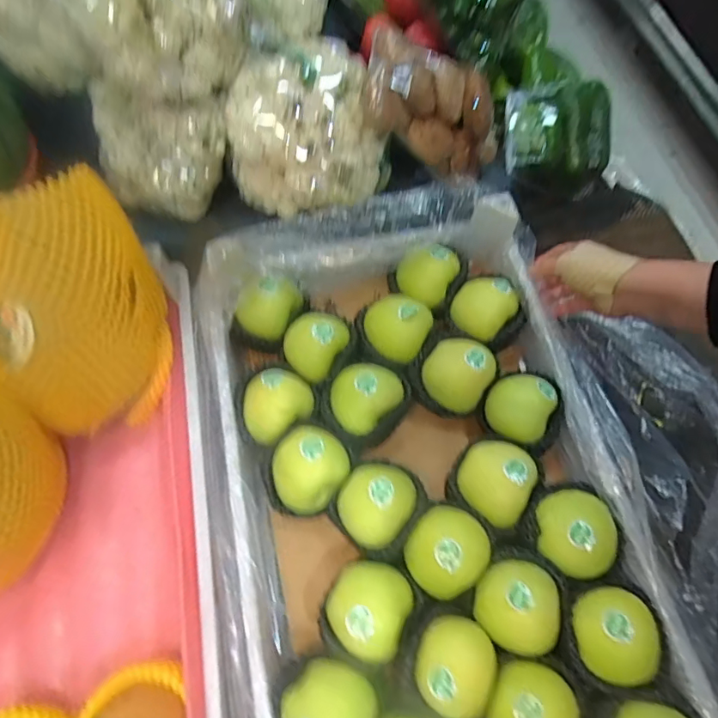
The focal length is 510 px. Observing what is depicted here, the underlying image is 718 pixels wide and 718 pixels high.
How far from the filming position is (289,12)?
1.773 feet

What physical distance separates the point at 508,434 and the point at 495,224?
0.826 feet

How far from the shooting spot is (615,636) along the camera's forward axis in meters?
0.445

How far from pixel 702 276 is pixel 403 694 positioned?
0.459m

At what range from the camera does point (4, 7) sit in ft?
1.677

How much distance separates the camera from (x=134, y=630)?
1.659 feet

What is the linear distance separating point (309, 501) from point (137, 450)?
0.214m

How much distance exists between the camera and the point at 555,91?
67.3 cm

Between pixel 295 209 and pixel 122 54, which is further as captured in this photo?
pixel 295 209

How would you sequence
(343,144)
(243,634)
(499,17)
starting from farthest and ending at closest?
(499,17) → (343,144) → (243,634)

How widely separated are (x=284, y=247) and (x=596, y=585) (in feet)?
1.547

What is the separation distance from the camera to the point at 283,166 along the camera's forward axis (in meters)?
0.562

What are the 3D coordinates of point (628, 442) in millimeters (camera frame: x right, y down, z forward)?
(272, 85, 511)

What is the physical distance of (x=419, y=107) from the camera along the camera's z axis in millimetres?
522

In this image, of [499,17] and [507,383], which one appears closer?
[507,383]

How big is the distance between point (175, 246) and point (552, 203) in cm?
53.0

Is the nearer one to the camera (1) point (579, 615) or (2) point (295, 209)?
(1) point (579, 615)

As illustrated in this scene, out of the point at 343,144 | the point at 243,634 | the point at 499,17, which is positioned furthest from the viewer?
the point at 499,17

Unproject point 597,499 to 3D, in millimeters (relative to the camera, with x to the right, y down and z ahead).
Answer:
(242, 142, 513)

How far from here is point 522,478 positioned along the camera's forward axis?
1.654ft

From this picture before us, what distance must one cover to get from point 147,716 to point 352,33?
829 mm

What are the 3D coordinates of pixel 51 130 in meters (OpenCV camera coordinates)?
(-0.367, -0.273, 0.604)

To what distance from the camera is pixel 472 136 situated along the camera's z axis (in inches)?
22.37
